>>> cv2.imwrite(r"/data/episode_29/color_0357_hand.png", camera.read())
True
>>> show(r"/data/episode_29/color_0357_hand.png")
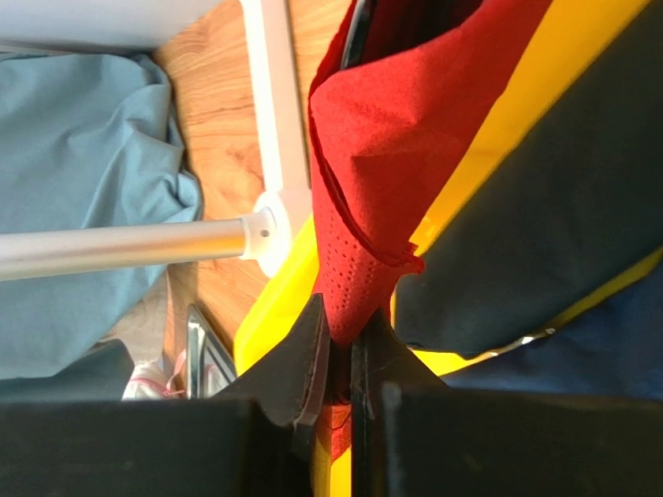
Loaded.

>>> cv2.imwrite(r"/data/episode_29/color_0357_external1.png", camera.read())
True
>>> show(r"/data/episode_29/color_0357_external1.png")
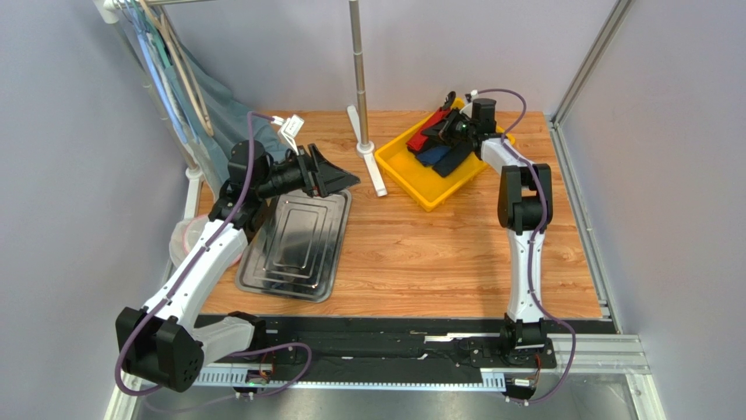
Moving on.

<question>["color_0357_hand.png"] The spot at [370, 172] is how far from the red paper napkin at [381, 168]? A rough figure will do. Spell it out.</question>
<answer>Two millimetres.</answer>
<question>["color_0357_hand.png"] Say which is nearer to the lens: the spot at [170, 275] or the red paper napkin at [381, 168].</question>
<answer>The red paper napkin at [381, 168].</answer>
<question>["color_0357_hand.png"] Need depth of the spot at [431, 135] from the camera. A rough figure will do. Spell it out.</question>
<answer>Eighty-three millimetres.</answer>
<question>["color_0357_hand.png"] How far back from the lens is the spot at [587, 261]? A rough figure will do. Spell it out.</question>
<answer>One hundred forty-six millimetres.</answer>
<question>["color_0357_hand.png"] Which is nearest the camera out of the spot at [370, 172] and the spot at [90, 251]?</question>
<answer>The spot at [370, 172].</answer>
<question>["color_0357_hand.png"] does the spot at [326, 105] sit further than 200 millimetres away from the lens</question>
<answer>No.</answer>
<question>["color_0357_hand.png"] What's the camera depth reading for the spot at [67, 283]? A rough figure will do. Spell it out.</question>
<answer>Five hundred seventy-three millimetres.</answer>
